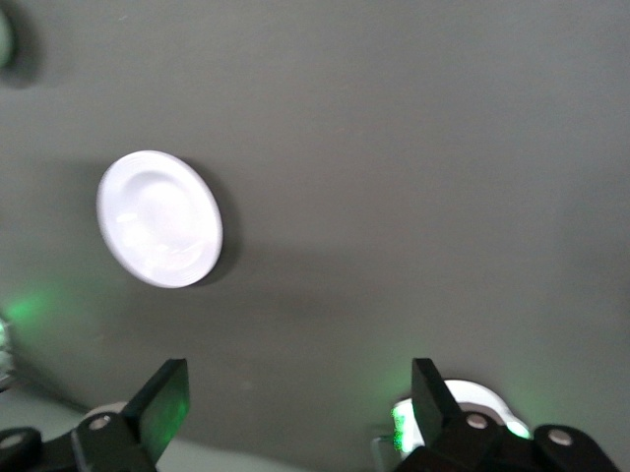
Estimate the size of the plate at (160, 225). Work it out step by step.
Actual size ≈ 22.0 cm
Edge pixels: (119, 159), (199, 279)
Apparent size = √((199 - 119)² + (279 - 159)²) = 144 px
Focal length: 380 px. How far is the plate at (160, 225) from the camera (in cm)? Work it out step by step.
Depth = focal length × actual size / apparent size = 380 × 22.0 / 144 = 58.1 cm
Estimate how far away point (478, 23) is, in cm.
41.8
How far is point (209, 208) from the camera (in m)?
0.560
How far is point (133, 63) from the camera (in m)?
0.554
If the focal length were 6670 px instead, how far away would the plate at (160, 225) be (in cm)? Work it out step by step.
Depth = focal length × actual size / apparent size = 6670 × 22.0 / 144 = 1019.0 cm
